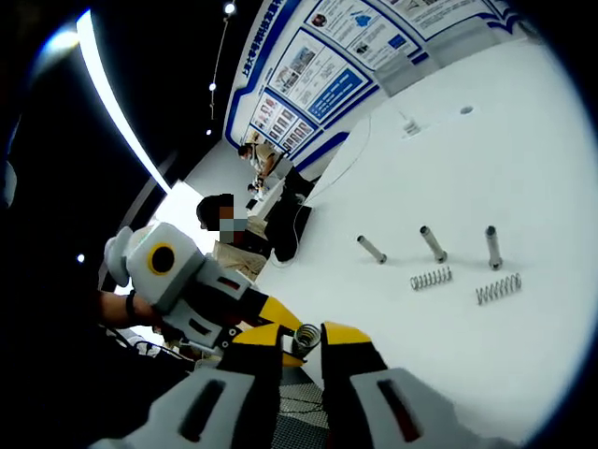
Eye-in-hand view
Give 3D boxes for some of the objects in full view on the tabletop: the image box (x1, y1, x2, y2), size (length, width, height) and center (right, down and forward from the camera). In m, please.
metal pin: [420, 225, 448, 263]; [0.015, 0.009, 0.058]; [0.153, 0.023, 0.184] m

